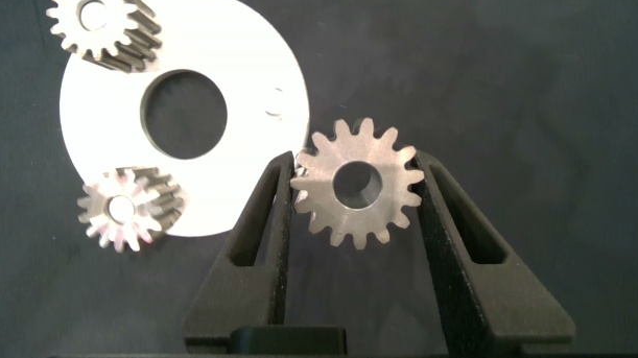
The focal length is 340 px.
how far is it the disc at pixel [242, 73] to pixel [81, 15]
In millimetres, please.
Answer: That's roughly 76 mm.
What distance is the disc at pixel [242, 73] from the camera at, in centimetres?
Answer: The disc at pixel [242, 73] sits about 18.7 cm away.
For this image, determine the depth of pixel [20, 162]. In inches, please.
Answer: It's roughly 7.8 in from the lens.
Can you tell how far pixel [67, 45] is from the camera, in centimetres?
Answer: Around 15.4 cm.
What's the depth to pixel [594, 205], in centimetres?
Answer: Maybe 20.5 cm.
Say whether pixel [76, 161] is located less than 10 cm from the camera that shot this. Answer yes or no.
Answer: No.
